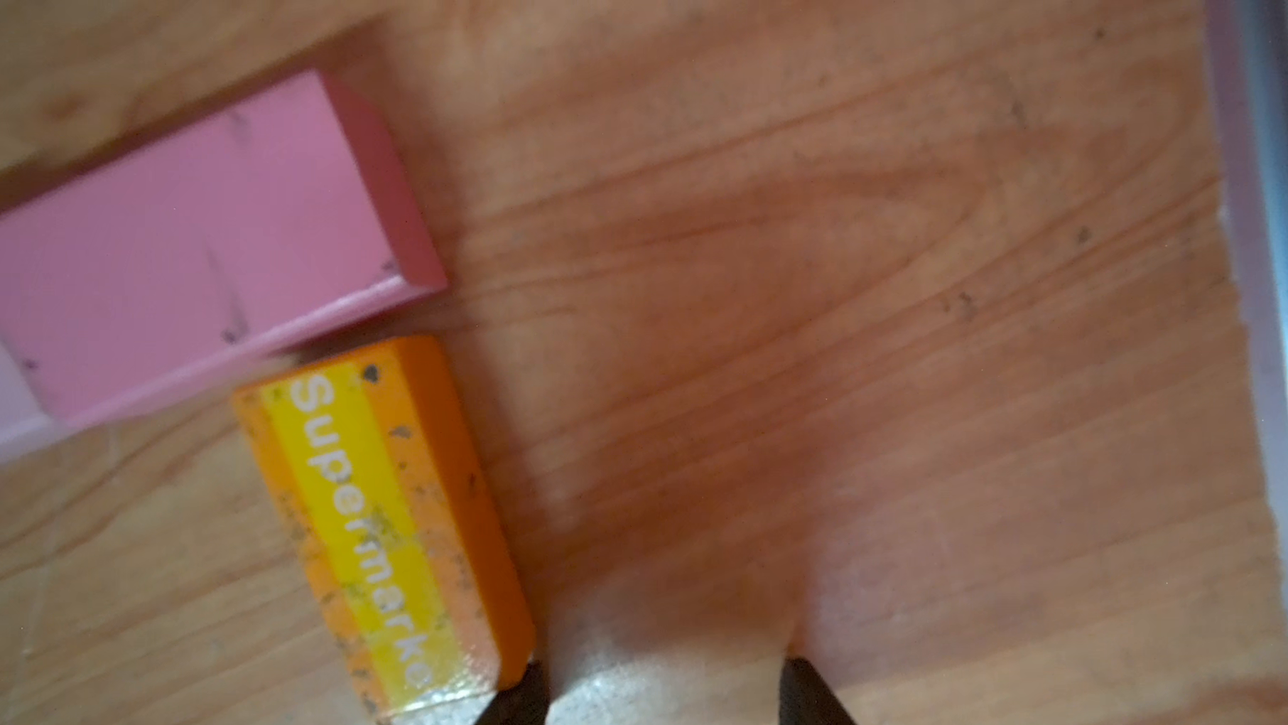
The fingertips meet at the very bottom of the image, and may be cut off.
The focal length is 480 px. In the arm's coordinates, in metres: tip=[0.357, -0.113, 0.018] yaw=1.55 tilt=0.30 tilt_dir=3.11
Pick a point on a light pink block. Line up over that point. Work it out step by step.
Light pink block: at (241, 238)
Spot straight below the gripper: (669, 674)
Offset right in the picture ≈ -0.065 m
Offset up in the picture ≈ 0.078 m
Picture right, in the arm's axes = (cos(yaw), sin(yaw)) = (cos(1.55), sin(1.55)) = (0.021, 1.000)
Picture up, in the arm's axes = (-sin(yaw), cos(yaw)) = (-1.000, 0.021)
Move = offset right × picture right + offset up × picture up = -0.065 × (0.021, 1.000) + 0.078 × (-1.000, 0.021) = (-0.079, -0.063) m
Target = tip + move = (0.357, -0.113) + (-0.079, -0.063) = (0.278, -0.176) m
Length of the move = √((-0.079)² + (-0.063)²) = 0.101 m
Lined up before the move (within 0.02 m)? 0.101 ≥ 0.02, so no
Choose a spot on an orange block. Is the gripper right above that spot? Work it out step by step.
Orange block: at (359, 436)
Spot straight below the gripper: (669, 674)
Offset right in the picture ≈ -0.050 m
Offset up in the picture ≈ 0.050 m
Picture right, in the arm's axes = (cos(yaw), sin(yaw)) = (cos(1.55), sin(1.55)) = (0.021, 1.000)
Picture up, in the arm's axes = (-sin(yaw), cos(yaw)) = (-1.000, 0.021)
Move = offset right × picture right + offset up × picture up = -0.050 × (0.021, 1.000) + 0.050 × (-1.000, 0.021) = (-0.051, -0.049) m
Target = tip + move = (0.357, -0.113) + (-0.051, -0.049) = (0.306, -0.162) m
Length of the move = √((-0.051)² + (-0.049)²) = 0.071 m
Lined up (within 0.02 m)? 0.071 ≥ 0.02, so no
